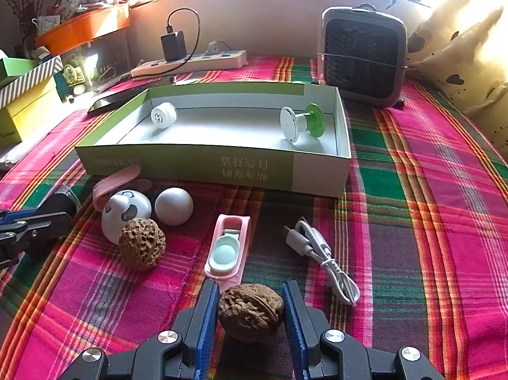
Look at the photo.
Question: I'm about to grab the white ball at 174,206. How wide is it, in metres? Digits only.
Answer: 0.026

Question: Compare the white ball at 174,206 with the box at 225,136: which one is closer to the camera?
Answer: white ball

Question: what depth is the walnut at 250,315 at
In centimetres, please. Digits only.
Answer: 10.2

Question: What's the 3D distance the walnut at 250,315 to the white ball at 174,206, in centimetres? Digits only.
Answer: 9.0

